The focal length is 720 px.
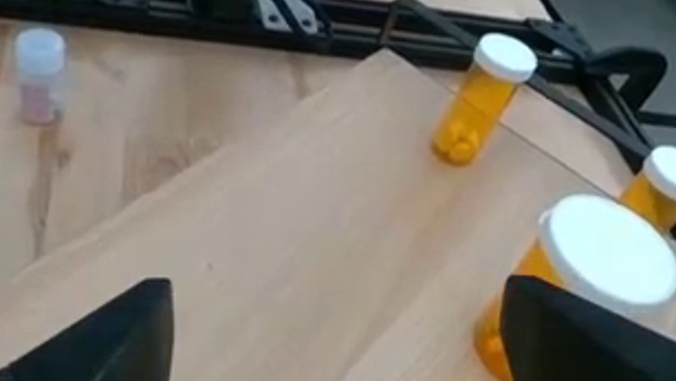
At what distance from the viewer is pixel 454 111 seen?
338mm

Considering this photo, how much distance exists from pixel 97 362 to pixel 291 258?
20.9cm

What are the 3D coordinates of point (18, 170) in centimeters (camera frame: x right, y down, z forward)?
(-21.2, -1.3, 45.1)

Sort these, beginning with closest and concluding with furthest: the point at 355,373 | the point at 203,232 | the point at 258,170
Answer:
the point at 355,373 < the point at 203,232 < the point at 258,170

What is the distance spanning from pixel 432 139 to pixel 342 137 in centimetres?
4.8

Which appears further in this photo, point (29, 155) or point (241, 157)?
point (29, 155)

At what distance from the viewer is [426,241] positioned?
31.2cm

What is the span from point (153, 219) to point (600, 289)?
0.528 feet

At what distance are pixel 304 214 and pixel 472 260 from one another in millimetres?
75

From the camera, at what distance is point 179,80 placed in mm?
562

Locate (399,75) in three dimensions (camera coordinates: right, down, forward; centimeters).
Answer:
(3.2, -6.2, 39.1)

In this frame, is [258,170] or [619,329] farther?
[258,170]

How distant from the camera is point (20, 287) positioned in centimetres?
23.6

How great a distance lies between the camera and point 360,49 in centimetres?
64.3

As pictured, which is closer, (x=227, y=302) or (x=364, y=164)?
(x=227, y=302)

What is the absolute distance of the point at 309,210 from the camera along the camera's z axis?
30.2 cm

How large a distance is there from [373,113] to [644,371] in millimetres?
292

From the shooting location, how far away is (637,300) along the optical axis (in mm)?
227

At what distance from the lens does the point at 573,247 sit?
0.769ft

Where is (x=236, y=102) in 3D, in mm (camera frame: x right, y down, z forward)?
(-83, -71, 564)

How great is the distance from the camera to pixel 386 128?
35.7cm

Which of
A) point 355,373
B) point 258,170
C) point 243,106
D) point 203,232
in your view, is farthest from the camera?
point 243,106

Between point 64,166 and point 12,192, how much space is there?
0.136 feet
